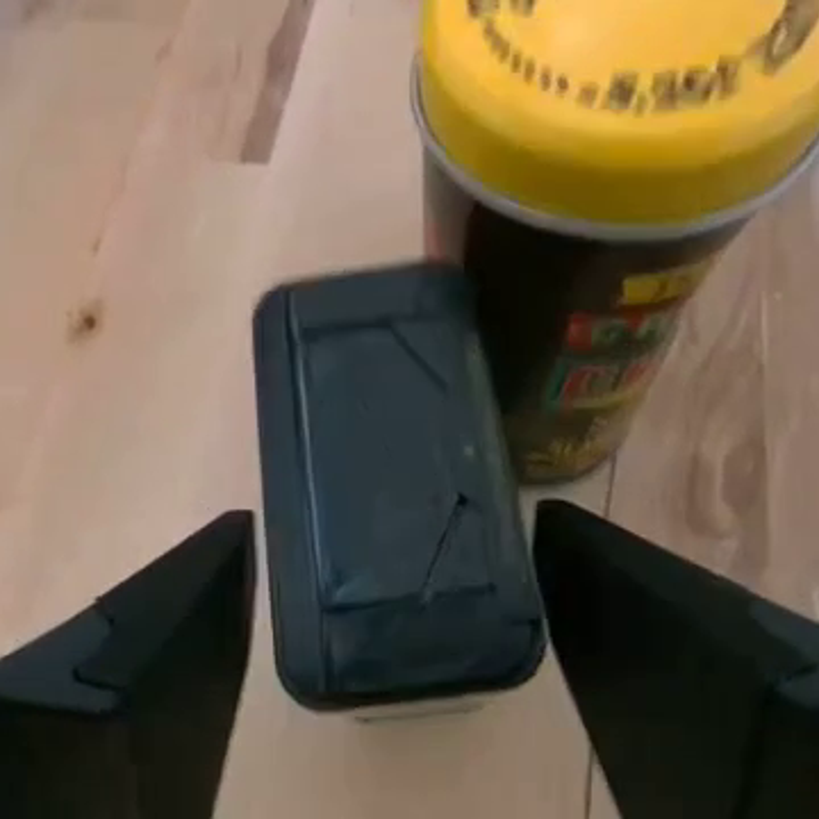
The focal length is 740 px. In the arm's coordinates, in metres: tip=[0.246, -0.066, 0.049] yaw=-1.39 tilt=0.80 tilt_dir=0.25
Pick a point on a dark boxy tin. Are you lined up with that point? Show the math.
Dark boxy tin: at (399, 492)
Spot straight below the gripper: (392, 545)
Error right in the picture ≈ 0.000 m
Error up in the picture ≈ 0.002 m
Picture right, in the arm's axes = (cos(yaw), sin(yaw)) = (cos(-1.39), sin(-1.39)) = (0.180, -0.984)
Picture up, in the arm's axes = (-sin(yaw), cos(yaw)) = (0.984, 0.180)
Move = error right × picture right + error up × picture up = 0.000 × (0.180, -0.984) + 0.002 × (0.984, 0.180) = (0.002, 0.000) m
Goal = tip + move = (0.246, -0.066) + (0.002, 0.000) = (0.248, -0.066) m
Length of the move = √(0.002² + 0.000²) = 0.002 m
Lined up (within 0.02 m)? 0.002 < 0.02, so yes
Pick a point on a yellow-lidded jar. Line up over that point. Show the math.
Yellow-lidded jar: at (626, 205)
Spot straight below the gripper: (392, 545)
Error right in the picture ≈ 0.026 m
Error up in the picture ≈ 0.026 m
Picture right, in the arm's axes = (cos(yaw), sin(yaw)) = (cos(-1.39), sin(-1.39)) = (0.180, -0.984)
Picture up, in the arm's axes = (-sin(yaw), cos(yaw)) = (0.984, 0.180)
Move = error right × picture right + error up × picture up = 0.026 × (0.180, -0.984) + 0.026 × (0.984, 0.180) = (0.030, -0.021) m
Goal = tip + move = (0.246, -0.066) + (0.030, -0.021) = (0.276, -0.087) m
Length of the move = √(0.030² + (-0.021)²) = 0.037 m
Lined up before the move (within 0.02 m)? 0.037 ≥ 0.02, so no
